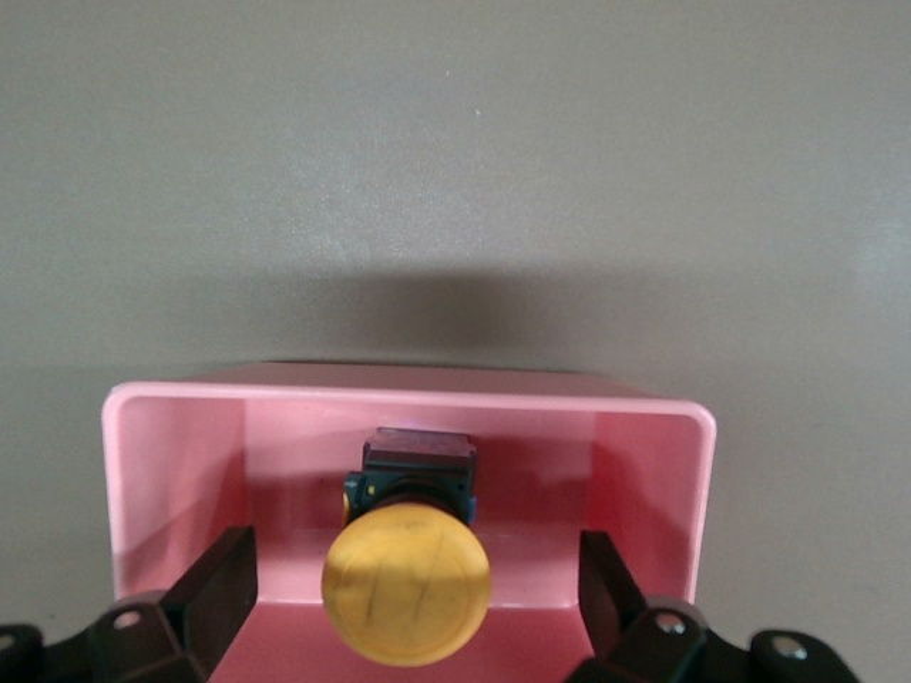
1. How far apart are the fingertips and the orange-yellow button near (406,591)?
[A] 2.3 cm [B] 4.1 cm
B
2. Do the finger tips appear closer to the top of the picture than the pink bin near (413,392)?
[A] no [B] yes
A
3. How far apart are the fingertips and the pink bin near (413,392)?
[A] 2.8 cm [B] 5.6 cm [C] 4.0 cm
B
